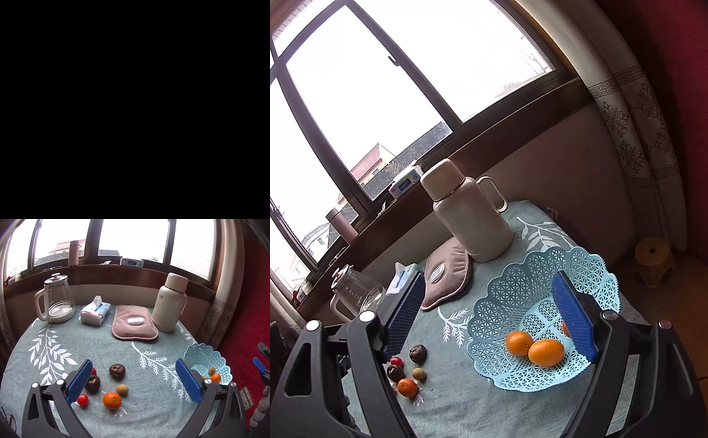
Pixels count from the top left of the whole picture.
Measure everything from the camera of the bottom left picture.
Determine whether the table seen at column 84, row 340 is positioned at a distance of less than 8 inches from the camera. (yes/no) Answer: no
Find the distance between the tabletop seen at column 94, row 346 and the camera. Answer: around 305 millimetres
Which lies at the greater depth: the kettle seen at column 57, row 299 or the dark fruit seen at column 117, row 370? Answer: the kettle
